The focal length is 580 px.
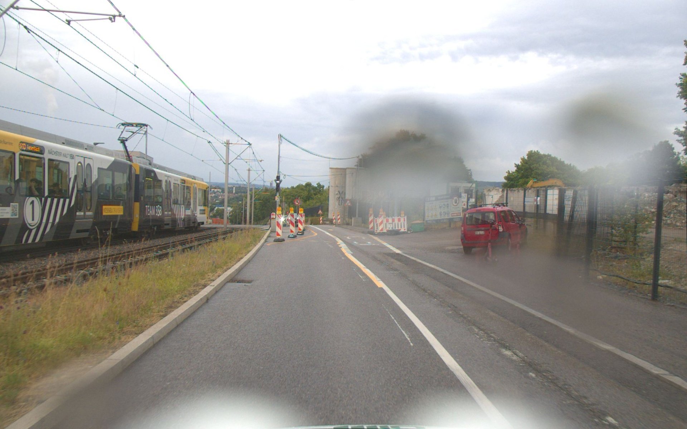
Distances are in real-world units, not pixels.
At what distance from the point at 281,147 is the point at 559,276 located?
98.5ft

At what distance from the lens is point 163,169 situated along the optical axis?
3206cm

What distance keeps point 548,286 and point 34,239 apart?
14.6m

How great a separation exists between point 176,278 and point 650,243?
16283 millimetres

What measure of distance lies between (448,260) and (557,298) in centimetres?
852

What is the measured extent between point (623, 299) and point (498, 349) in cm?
501

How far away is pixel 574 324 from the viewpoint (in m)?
8.11

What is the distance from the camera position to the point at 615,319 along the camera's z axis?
856 cm

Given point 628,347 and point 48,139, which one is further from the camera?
point 48,139

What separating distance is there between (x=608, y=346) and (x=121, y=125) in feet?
91.0

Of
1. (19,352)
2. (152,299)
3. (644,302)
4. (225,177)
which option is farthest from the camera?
(225,177)

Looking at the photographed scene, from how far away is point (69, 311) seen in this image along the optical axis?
6.78 meters

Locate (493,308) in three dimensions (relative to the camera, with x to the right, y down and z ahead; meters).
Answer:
(2.40, 1.55, 9.60)

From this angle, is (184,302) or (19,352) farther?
(184,302)

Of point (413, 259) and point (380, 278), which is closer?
point (380, 278)

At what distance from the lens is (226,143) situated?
1976 inches

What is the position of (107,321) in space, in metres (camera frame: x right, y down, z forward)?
(-2.88, 1.25, 6.88)

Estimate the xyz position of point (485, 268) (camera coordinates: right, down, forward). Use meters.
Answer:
(3.84, 1.56, 16.32)

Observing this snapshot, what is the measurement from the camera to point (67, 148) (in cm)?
1946

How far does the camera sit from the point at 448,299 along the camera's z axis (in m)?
10.5

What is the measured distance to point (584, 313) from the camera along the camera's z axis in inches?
358

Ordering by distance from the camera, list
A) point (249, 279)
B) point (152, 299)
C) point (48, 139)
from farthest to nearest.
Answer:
point (48, 139) → point (249, 279) → point (152, 299)

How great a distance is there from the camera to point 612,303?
10.2m
